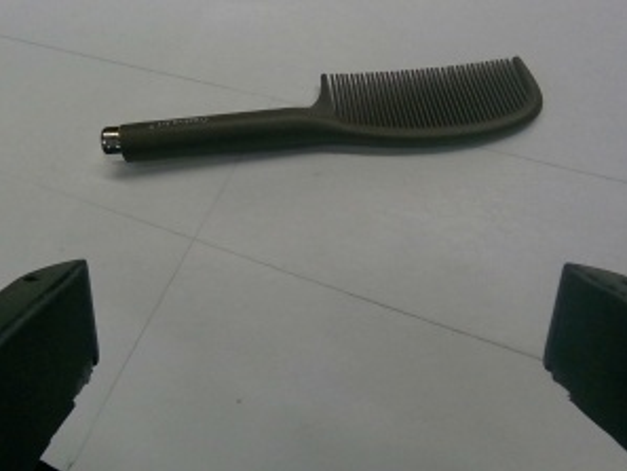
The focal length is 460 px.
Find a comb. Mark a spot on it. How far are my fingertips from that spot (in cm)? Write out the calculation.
Where the fingertips would meet: pixel (312, 279), depth ≈ 11.2 cm
Comb: pixel (336, 110), depth ≈ 23.2 cm
Ahead = object depth - fingertip depth = 23.2 - 11.2 = 12.0 cm
Right of the fingertips ≈ 2.2 cm
Down from the fingertips ≈ -7.8 cm
Straight-line distance = √(ahead² + right² + down²) = √(12.0² + 2.2² + (-7.8)²) = 14.5 cm
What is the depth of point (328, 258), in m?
0.204
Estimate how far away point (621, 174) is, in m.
0.205
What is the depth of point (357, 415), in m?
0.174
